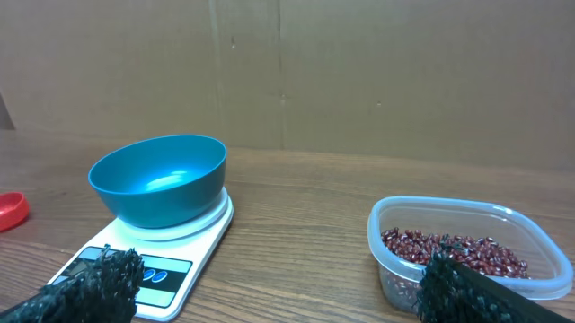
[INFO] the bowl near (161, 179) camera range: 0.443 m
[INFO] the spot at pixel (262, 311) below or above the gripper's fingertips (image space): below
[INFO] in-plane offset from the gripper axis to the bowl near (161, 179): left by 0.191 m, down by 0.141 m
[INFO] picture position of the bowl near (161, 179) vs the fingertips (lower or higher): higher
